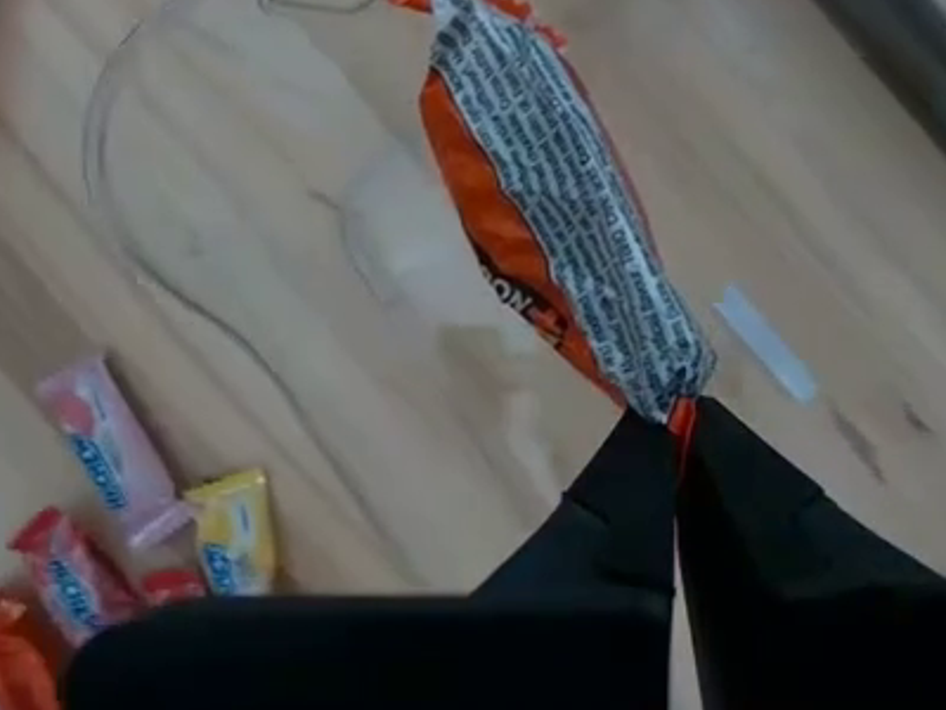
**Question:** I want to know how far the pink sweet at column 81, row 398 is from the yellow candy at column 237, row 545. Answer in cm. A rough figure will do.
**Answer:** 7

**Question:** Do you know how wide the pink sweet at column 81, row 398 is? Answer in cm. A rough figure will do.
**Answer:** 2

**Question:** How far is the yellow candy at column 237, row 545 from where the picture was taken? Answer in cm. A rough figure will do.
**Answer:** 23

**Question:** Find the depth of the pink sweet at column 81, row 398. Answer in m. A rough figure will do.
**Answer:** 0.24

